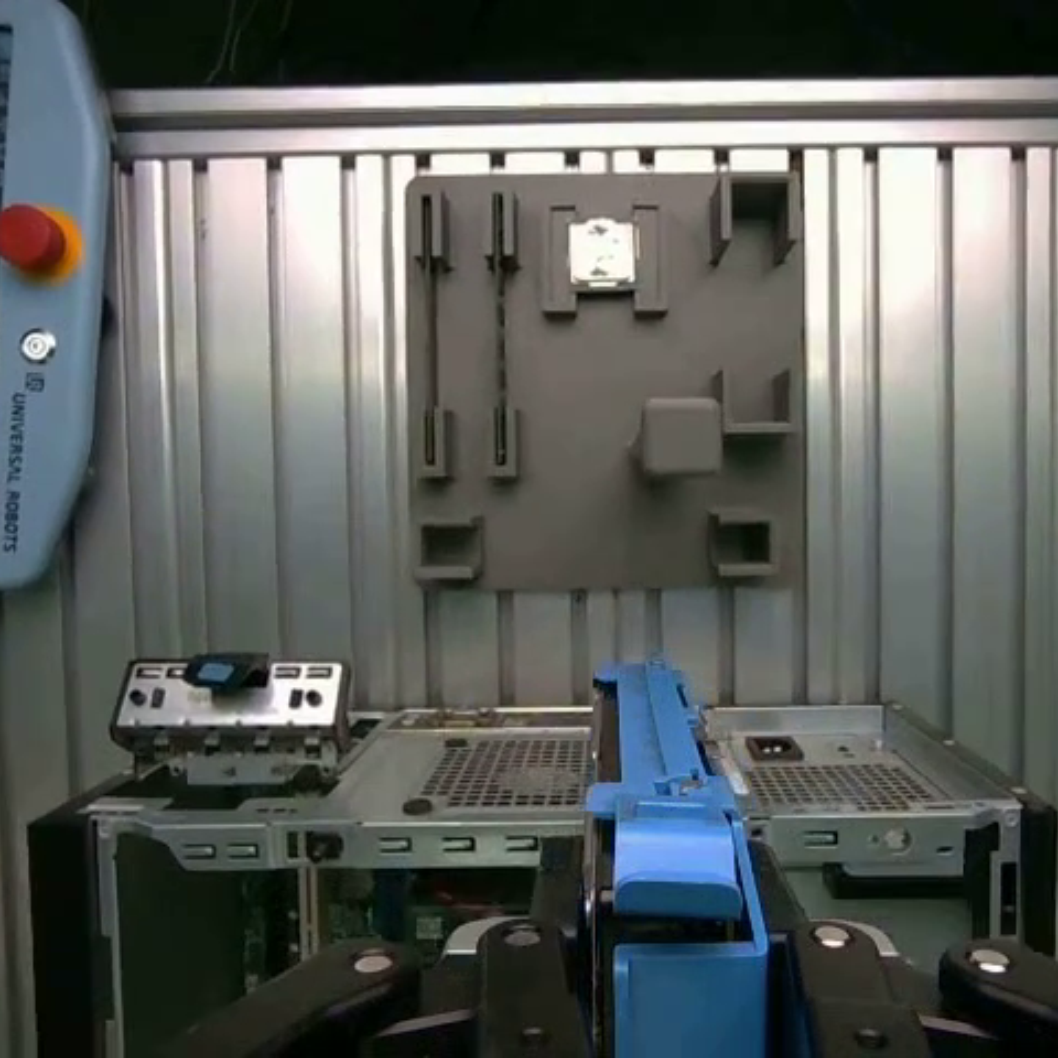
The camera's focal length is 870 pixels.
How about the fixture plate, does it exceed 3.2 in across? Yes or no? Yes.
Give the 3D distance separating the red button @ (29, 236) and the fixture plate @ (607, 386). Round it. 11 in.
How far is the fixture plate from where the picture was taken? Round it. 18 in.
